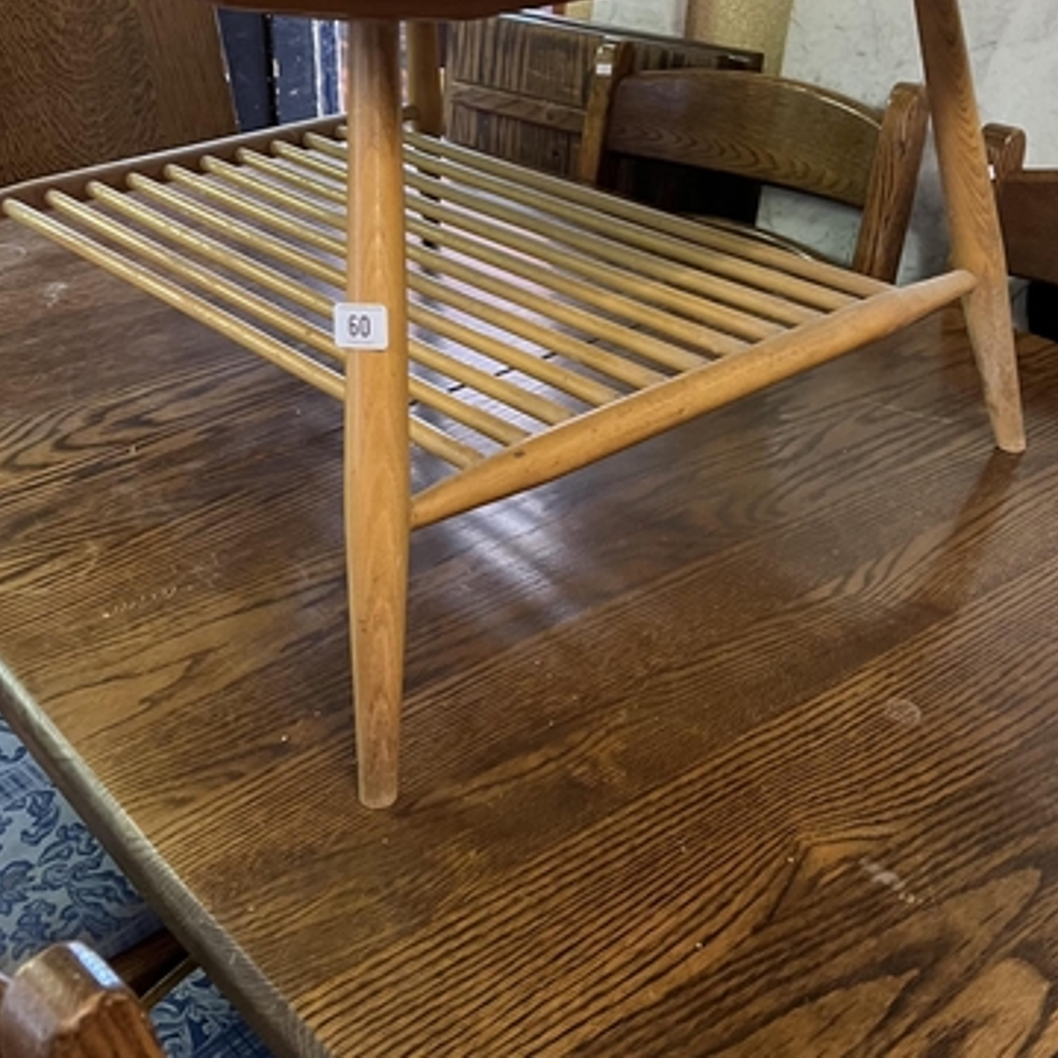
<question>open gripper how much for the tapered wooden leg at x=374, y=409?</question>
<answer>~3.0 centimeters</answer>
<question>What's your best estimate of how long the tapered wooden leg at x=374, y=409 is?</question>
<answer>~43.8 centimeters</answer>
